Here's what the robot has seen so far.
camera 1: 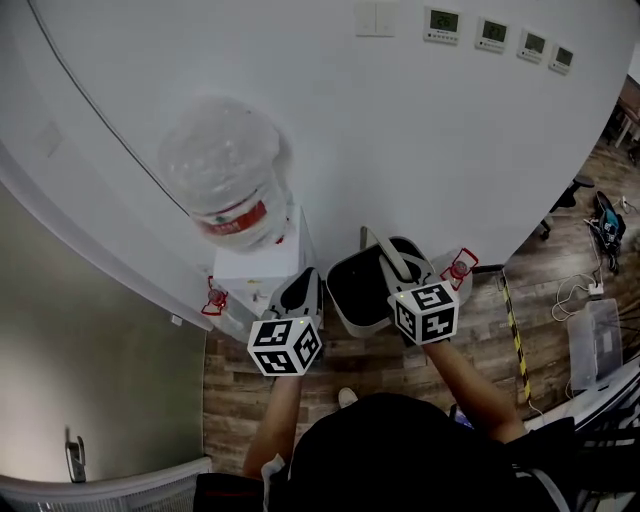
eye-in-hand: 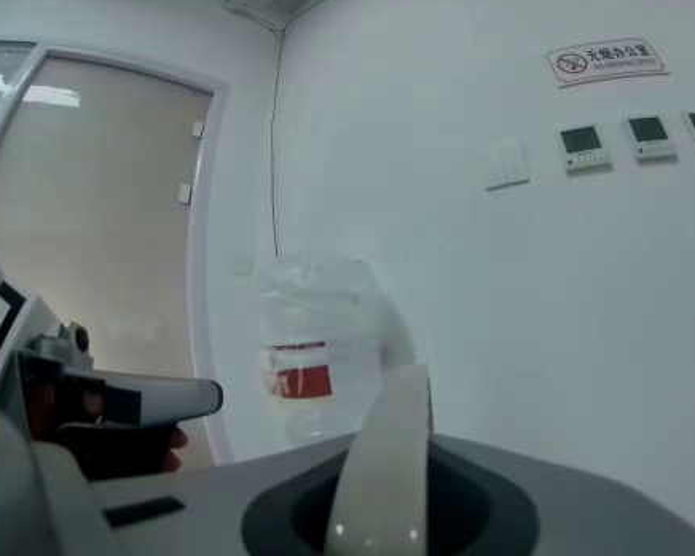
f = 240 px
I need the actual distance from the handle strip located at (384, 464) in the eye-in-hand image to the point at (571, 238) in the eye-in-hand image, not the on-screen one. 459 mm.
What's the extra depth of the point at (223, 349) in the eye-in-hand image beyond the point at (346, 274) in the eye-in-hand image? 507 mm.
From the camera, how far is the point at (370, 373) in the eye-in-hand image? 448 mm.
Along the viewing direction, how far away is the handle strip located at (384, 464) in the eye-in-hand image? 56 mm.
